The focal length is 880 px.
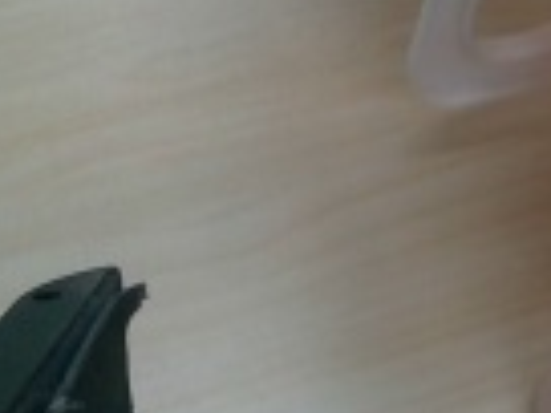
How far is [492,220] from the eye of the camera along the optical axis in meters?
0.26

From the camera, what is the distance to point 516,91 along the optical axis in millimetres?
279

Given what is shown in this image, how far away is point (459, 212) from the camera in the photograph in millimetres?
261

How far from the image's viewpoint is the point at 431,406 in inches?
9.06

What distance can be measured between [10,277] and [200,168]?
2.39 inches

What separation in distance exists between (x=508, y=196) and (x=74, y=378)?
0.21 m

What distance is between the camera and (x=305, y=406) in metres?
0.23

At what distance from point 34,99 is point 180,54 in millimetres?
45

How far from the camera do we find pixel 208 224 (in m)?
0.25

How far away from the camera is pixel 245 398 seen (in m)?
0.22

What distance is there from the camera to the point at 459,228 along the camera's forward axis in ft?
0.85

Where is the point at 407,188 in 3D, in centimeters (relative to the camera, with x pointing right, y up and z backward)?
(3.9, 0.5, -26.2)

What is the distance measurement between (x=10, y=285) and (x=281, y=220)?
7.5 centimetres

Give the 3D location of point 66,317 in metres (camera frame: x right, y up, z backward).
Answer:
(-0.021, -0.011, -0.087)

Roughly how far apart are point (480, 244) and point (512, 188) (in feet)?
0.08

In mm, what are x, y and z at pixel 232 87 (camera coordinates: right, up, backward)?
(-12, 35, -269)

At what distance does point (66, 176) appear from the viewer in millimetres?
246
